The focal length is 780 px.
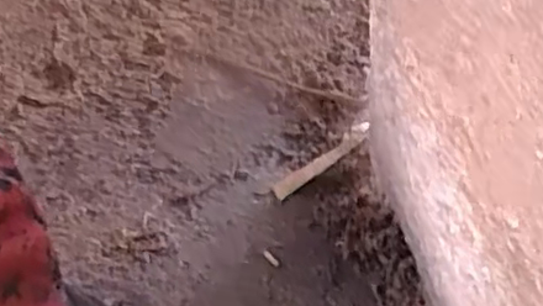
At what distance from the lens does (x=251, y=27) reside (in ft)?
5.206

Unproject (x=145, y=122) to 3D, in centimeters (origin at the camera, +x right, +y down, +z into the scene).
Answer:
(-24.6, -5.9, 154.6)

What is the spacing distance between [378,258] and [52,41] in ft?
2.670

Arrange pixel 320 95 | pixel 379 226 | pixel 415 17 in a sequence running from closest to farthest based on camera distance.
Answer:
pixel 415 17, pixel 379 226, pixel 320 95

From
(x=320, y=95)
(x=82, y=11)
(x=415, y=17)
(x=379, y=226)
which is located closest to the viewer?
(x=415, y=17)

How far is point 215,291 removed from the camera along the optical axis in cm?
140.4

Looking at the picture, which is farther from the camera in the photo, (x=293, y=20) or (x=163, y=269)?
(x=293, y=20)

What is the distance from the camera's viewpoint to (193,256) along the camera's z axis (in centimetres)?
143.1

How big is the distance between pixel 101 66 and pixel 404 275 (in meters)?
0.739

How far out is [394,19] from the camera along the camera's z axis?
84.7 centimetres

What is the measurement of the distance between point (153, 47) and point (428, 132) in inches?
33.06

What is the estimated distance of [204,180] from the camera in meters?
1.480

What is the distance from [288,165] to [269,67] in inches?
8.64

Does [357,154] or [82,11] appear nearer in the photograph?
[357,154]

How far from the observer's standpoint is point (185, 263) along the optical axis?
1.431m

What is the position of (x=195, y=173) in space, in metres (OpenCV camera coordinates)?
(-0.142, 0.038, 1.485)

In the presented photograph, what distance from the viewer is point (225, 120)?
1.523 meters

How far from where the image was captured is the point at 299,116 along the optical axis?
149.1 cm

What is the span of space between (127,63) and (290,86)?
335 millimetres

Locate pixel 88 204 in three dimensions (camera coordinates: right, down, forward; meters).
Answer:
(-0.344, 0.097, 1.499)

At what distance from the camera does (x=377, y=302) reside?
133.6 cm

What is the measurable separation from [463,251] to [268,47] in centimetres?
77.7

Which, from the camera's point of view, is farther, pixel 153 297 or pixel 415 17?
pixel 153 297
